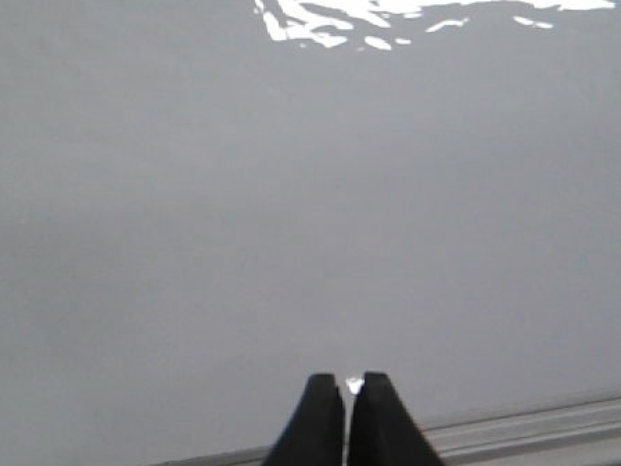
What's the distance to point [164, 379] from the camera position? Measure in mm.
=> 161 millimetres
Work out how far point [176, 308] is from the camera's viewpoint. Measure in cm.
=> 16.4 centimetres
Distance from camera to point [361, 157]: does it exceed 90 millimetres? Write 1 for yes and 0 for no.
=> 1
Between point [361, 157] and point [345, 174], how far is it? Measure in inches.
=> 0.2 inches
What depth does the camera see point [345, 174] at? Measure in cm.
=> 16.8 centimetres
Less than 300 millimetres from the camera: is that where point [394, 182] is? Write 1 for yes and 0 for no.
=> 1
